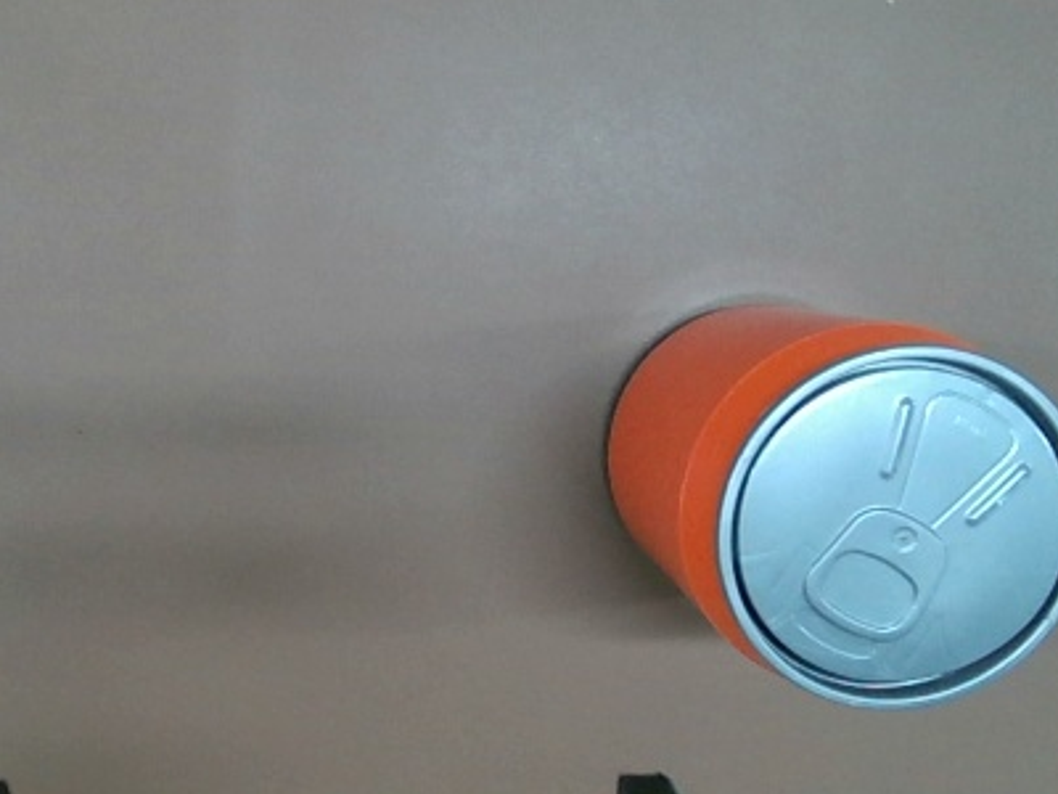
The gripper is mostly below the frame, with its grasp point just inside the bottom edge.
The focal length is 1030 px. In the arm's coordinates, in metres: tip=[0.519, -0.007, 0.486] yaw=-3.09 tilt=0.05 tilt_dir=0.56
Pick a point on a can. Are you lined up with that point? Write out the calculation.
Can: pixel (868, 501)
Where the gripper would land: (393, 406)
Gap right in the image ≈ 0.210 m
Gap up in the image ≈ -0.018 m
Image right, in the arm's axes = (cos(yaw), sin(yaw)) = (cos(-3.09), sin(-3.09)) = (-0.999, -0.052)
Image up, in the arm's axes = (-sin(yaw), cos(yaw)) = (0.052, -0.999)
Move = gap right × image right + gap up × image up = 0.210 × (-0.999, -0.052) + (-0.018) × (0.052, -0.999) = (-0.211, 0.007) m
Target = tip + move = (0.519, -0.007) + (-0.211, 0.007) = (0.308, 0.000) m
Length of the move = √((-0.211)² + 0.007²) = 0.211 m
Lined up (within 0.02 m)? 0.211 ≥ 0.02, so no
